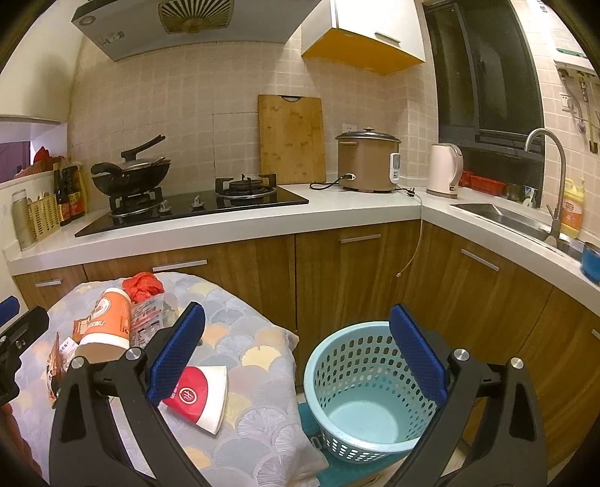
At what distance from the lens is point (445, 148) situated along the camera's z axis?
78.5 cm

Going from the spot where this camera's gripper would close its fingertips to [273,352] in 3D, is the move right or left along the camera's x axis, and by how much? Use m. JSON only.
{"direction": "left", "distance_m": 0.037}

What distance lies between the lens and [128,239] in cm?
42.7

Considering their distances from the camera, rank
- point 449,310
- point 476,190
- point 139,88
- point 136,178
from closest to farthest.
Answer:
1. point 136,178
2. point 449,310
3. point 139,88
4. point 476,190

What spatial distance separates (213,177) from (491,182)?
4.443ft

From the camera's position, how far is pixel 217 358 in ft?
0.924

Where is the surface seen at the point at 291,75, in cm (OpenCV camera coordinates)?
(-3.6, -82.7, 91.3)

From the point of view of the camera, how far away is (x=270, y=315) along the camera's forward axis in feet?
2.141

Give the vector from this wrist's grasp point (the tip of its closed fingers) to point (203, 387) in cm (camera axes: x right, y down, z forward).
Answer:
(-11.0, 12.8, 8.1)

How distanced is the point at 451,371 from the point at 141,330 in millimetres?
334

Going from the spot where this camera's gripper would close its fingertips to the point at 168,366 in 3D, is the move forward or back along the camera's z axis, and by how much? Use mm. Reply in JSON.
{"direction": "back", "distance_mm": 60}

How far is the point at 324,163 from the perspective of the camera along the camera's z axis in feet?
3.520

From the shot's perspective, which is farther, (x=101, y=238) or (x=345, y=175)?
(x=345, y=175)

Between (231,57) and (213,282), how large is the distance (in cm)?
100.8

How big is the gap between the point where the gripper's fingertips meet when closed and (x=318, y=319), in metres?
0.634

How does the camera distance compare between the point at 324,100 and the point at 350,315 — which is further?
the point at 324,100

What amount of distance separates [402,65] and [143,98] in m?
1.302

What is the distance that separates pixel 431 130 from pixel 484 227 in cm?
89.0

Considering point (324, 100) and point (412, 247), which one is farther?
point (324, 100)

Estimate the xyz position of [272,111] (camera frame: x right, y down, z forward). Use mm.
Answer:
(-124, -608, 936)

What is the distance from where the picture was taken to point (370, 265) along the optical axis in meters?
0.717

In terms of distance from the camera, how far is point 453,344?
1.947 ft

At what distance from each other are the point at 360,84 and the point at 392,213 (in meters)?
0.882

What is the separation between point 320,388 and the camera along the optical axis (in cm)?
36.9

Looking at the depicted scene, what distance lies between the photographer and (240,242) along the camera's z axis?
1.778ft

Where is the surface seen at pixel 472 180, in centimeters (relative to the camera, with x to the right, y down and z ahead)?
(90.8, -33.1, 92.4)

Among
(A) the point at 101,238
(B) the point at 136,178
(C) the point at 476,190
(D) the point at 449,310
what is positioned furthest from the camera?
(C) the point at 476,190
